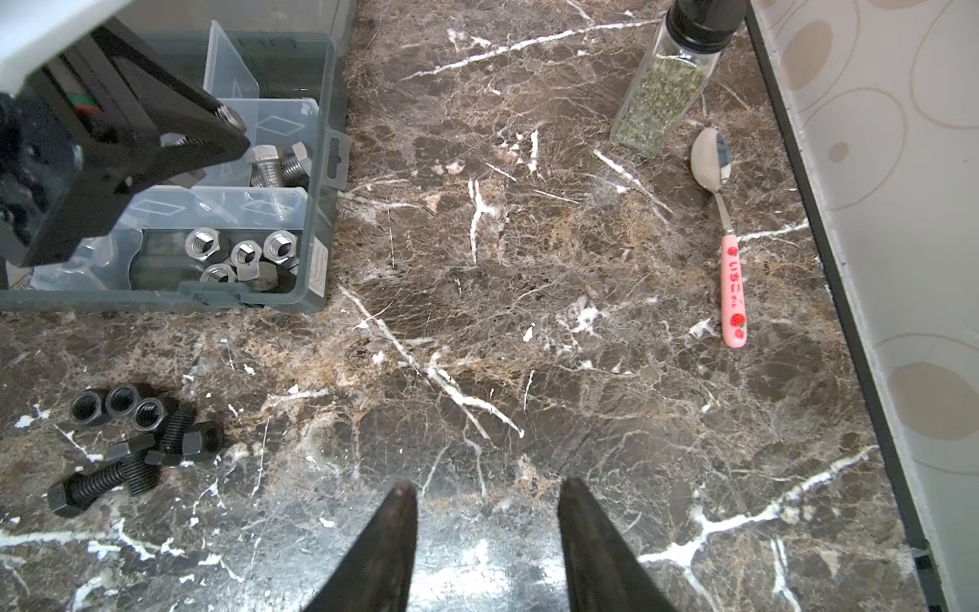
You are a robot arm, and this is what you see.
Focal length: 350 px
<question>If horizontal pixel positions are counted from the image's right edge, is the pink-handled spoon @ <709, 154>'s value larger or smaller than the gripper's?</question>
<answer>Smaller.</answer>
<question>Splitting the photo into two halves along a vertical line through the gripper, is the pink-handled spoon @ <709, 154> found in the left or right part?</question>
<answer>Right.</answer>
